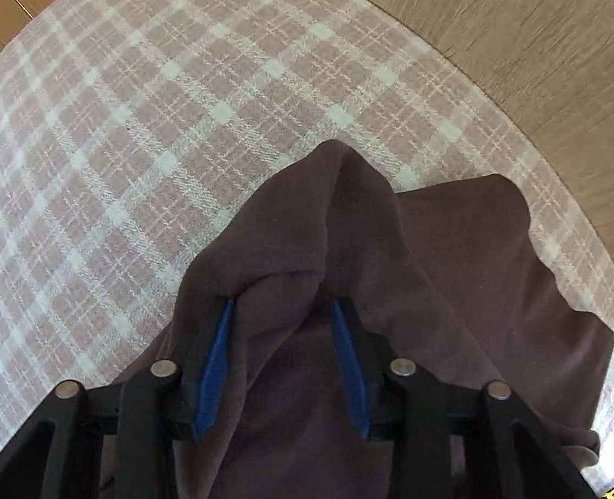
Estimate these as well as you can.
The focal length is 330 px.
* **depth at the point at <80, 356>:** 11.3 cm.
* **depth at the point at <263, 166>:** 12.4 cm.
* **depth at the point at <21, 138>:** 12.1 cm.
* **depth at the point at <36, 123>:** 12.2 cm.
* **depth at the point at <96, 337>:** 11.4 cm.
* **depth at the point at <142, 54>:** 12.6 cm.
